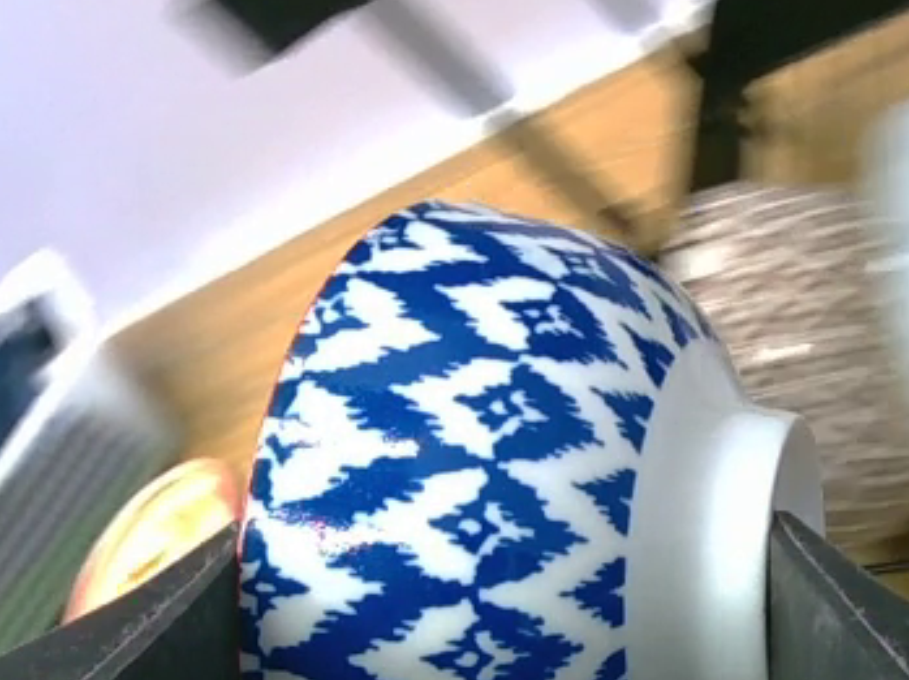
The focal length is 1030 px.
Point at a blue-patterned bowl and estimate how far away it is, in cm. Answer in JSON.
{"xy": [517, 485], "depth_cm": 11.5}
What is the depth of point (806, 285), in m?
0.253
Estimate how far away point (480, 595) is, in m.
0.112
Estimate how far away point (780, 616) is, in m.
0.127
